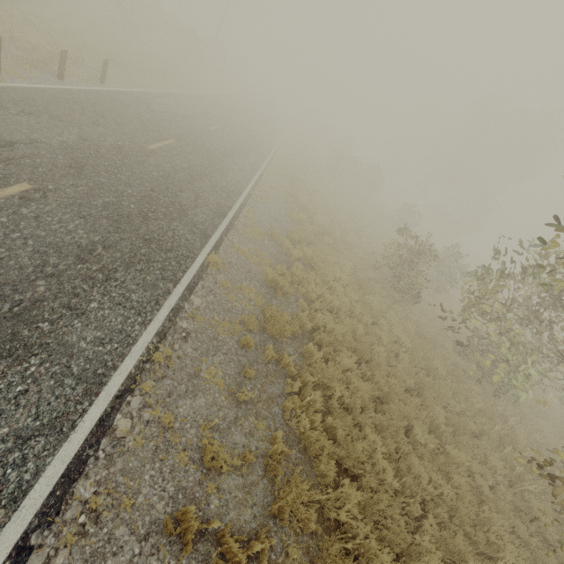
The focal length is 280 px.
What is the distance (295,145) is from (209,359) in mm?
30807

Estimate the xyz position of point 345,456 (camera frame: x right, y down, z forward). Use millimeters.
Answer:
(1259, 3497, 5637)

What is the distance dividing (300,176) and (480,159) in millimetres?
32598

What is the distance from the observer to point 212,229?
8.79 m

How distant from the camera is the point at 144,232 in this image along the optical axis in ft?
22.4

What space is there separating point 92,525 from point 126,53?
22520 millimetres

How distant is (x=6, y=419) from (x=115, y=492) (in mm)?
1521

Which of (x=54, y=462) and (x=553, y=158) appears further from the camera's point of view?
(x=553, y=158)

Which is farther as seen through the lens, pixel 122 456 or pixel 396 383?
pixel 396 383

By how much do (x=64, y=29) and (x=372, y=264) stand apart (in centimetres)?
2000

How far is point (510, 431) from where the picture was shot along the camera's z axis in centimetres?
971

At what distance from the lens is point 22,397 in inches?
136

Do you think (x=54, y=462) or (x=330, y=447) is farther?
(x=330, y=447)

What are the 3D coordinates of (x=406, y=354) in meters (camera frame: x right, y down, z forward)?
(4.27, 2.49, 9.65)

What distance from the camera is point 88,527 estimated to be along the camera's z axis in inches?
121

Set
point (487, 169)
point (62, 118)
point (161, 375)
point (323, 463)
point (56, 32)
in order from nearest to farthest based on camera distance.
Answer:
point (161, 375), point (323, 463), point (62, 118), point (56, 32), point (487, 169)

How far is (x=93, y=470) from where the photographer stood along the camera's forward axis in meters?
3.48

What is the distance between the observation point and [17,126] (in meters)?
6.97

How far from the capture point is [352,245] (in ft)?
53.5

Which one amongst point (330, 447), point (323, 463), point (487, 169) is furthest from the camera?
point (487, 169)

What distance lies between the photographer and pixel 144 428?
4121mm

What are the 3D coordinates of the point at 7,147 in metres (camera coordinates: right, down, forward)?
(-6.08, -2.97, 6.24)
